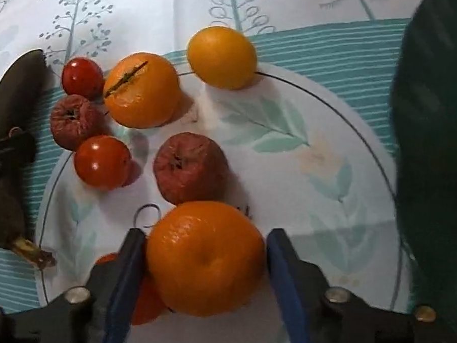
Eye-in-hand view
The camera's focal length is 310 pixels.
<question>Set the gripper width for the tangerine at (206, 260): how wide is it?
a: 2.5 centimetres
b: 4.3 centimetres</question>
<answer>b</answer>
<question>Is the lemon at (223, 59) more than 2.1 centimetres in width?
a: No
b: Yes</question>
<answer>b</answer>
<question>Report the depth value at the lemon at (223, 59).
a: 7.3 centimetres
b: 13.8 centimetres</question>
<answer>b</answer>
